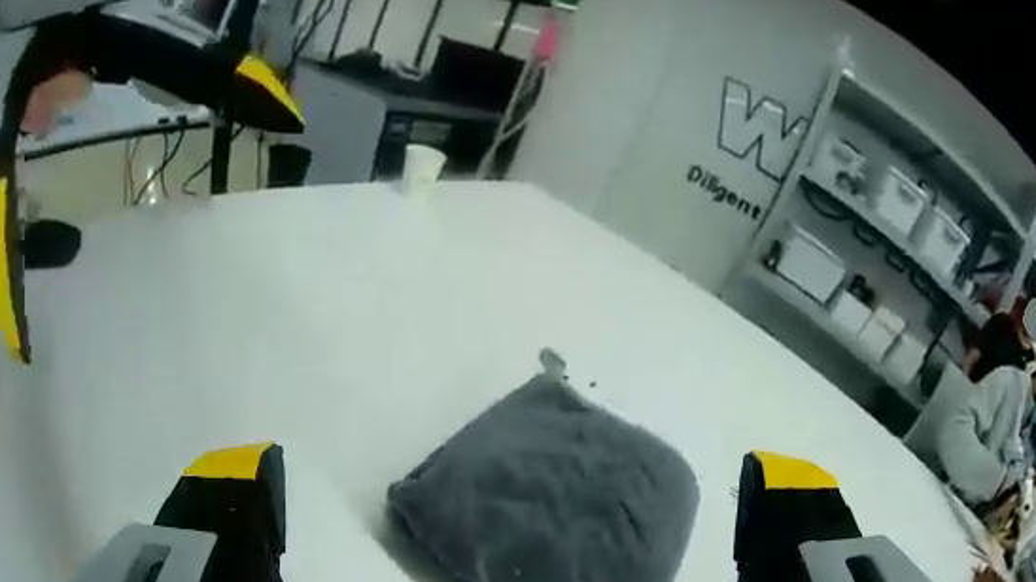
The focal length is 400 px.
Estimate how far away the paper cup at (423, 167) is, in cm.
71.0
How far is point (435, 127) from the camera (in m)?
2.253
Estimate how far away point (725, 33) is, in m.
1.866
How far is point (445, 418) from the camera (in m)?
0.309
